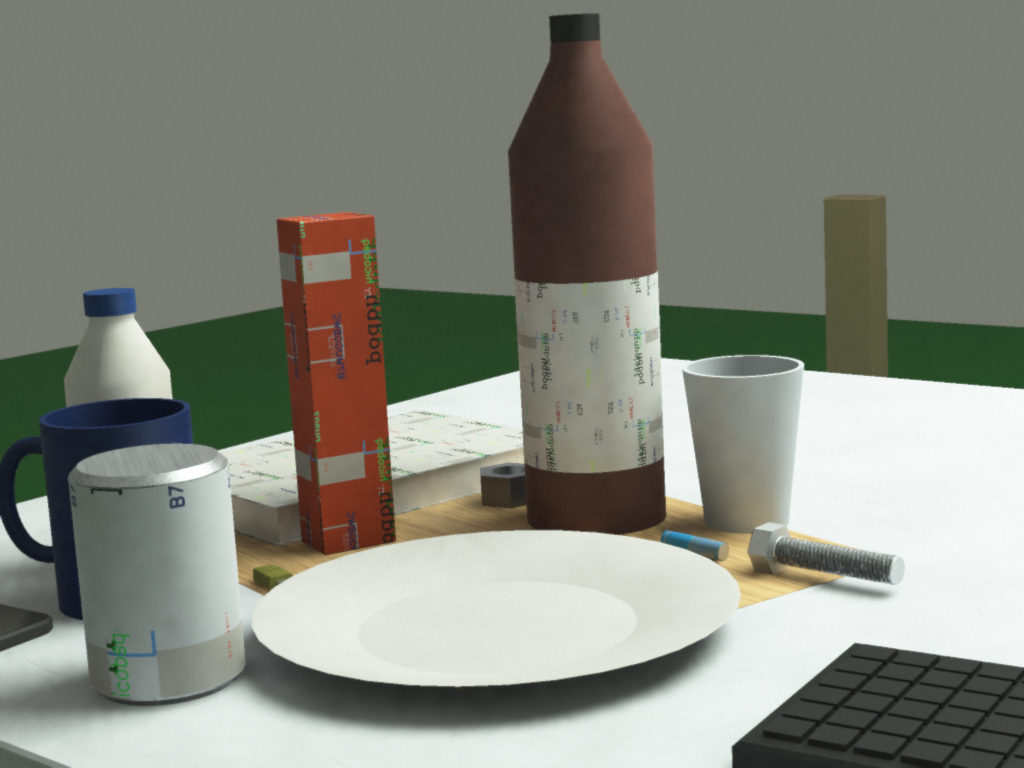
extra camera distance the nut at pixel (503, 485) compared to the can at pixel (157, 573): 328 millimetres
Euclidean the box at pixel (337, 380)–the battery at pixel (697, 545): 233 millimetres
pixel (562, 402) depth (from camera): 1007 millimetres
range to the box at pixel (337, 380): 996 millimetres
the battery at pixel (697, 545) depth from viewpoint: 962 millimetres
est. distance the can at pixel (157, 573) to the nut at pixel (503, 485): 363 millimetres
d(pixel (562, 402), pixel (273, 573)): 200 millimetres
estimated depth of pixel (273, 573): 949 millimetres
